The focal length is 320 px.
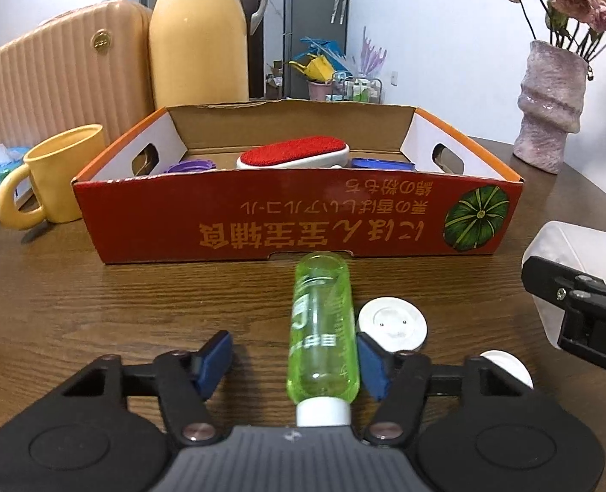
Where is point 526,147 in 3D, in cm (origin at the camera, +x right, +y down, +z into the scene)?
(41.7, -18.9, 46.8)

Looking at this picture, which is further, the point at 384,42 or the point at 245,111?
the point at 384,42

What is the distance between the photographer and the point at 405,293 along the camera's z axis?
202 millimetres

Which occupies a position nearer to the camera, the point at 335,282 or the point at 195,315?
the point at 335,282

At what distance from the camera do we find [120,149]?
232mm

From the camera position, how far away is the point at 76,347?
0.151m

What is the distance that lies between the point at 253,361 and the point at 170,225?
0.336 ft

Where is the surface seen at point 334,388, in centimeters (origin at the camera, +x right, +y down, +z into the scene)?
(1.2, 5.5, 11.3)

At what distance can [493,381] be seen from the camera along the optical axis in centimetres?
7.9

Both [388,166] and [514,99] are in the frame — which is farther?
[514,99]

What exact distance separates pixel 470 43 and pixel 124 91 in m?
1.159

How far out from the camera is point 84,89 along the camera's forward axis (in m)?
0.320

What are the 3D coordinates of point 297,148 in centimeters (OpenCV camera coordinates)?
(-0.6, -10.1, 32.1)

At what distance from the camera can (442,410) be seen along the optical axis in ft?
0.431

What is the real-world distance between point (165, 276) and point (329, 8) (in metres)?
2.981

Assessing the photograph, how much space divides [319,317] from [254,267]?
0.090m

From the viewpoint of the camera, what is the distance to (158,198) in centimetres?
18.1

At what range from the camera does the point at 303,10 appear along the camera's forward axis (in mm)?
2256

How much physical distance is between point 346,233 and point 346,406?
12.3cm

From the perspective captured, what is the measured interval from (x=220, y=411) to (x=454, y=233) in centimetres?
19.5

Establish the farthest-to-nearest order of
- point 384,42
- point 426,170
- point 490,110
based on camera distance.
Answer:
point 384,42, point 490,110, point 426,170

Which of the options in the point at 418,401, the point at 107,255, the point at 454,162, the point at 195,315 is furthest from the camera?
the point at 454,162

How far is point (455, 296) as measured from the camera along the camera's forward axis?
200mm
